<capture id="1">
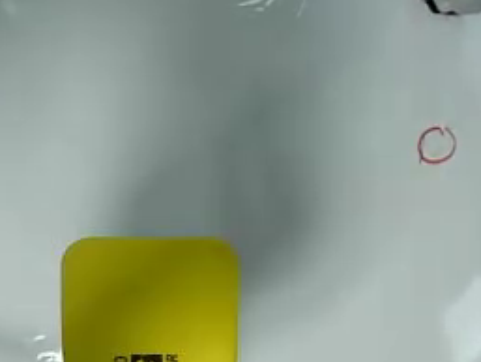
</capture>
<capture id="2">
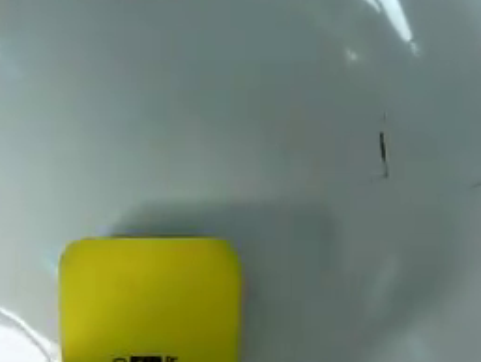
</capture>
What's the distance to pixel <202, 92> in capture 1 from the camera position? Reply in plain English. That's 0.195 m.
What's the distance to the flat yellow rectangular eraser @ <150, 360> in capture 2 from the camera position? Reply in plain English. Approximately 0.087 m.
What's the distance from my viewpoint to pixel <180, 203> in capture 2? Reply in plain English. Somewhere near 0.129 m.
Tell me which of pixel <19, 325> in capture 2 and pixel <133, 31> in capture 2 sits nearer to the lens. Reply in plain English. Pixel <19, 325> in capture 2, by the look of it.
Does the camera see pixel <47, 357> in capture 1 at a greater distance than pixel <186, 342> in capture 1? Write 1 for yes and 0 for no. 1
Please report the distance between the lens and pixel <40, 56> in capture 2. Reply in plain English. Roughly 0.132 m from the viewpoint.
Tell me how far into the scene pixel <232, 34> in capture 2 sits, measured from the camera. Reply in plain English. Around 0.144 m.
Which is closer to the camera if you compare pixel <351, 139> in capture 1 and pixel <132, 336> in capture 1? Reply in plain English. It's pixel <132, 336> in capture 1.
